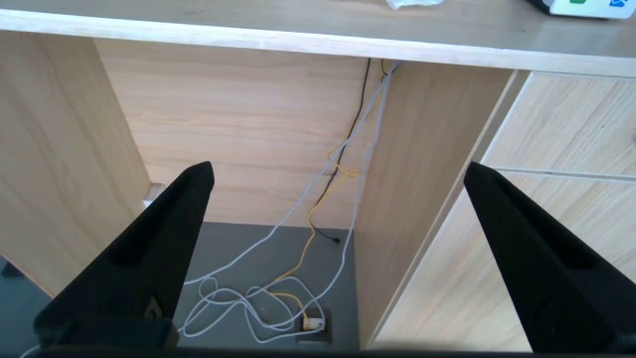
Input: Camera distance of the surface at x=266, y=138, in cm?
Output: about 107.4 centimeters
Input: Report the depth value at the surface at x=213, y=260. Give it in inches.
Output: about 50.9 inches
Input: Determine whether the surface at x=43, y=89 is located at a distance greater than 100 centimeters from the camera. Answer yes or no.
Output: no
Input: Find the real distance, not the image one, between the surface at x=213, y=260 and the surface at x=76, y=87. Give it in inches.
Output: about 29.2 inches
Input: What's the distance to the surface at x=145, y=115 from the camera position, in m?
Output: about 1.021 meters
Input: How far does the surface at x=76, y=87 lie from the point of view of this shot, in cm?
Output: about 81.8 centimeters
